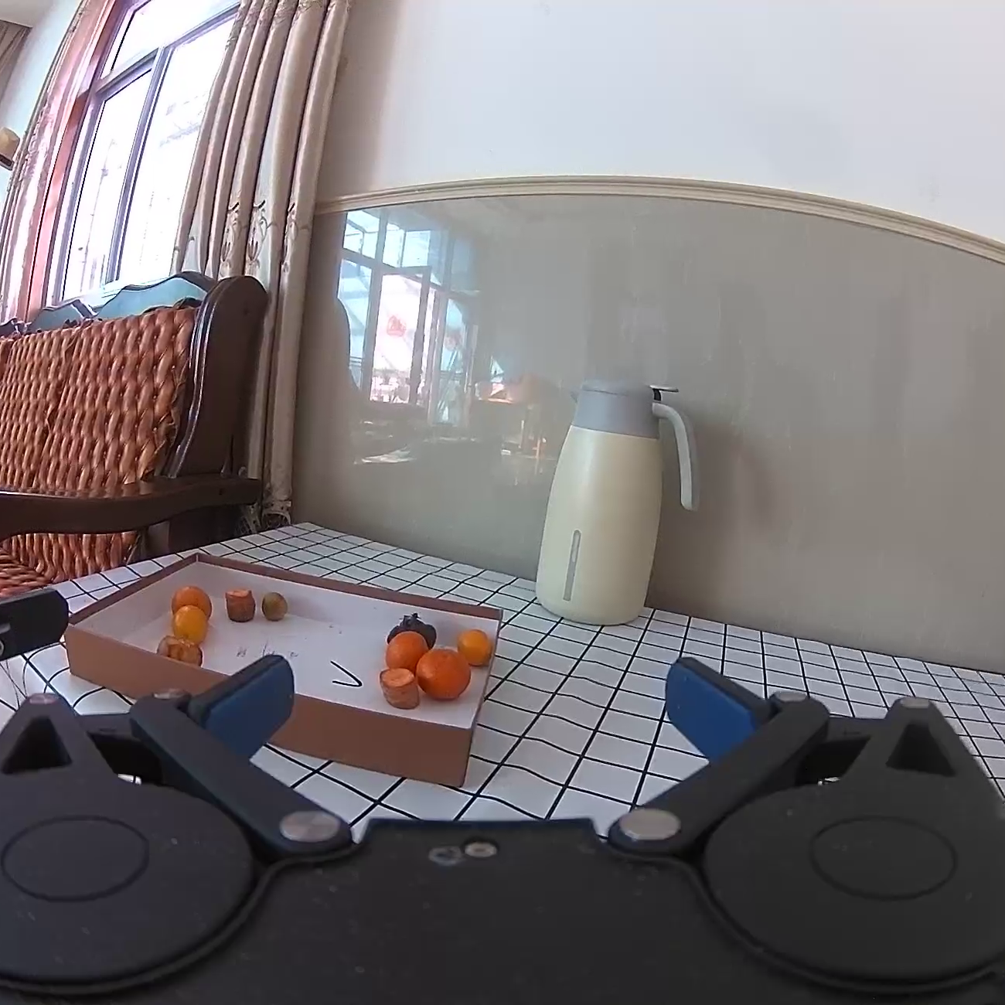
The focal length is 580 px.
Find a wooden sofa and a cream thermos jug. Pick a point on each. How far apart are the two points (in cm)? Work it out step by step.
Wooden sofa: pixel (70, 432), depth ≈ 92.3 cm
Cream thermos jug: pixel (604, 503), depth ≈ 61.2 cm
Gap across the image ≈ 96.0 cm
Depth gap = 92.3 - 61.2 = 31.1 cm
Total distance = √(gap across the image² + depth gap²) = √(96.0² + 31.1²) = 100.9 cm
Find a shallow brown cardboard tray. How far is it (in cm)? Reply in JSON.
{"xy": [373, 738], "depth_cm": 33.6}
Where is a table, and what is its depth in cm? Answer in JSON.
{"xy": [604, 703], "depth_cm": 46.5}
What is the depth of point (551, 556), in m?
0.66
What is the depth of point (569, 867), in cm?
5.1
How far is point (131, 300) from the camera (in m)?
0.96
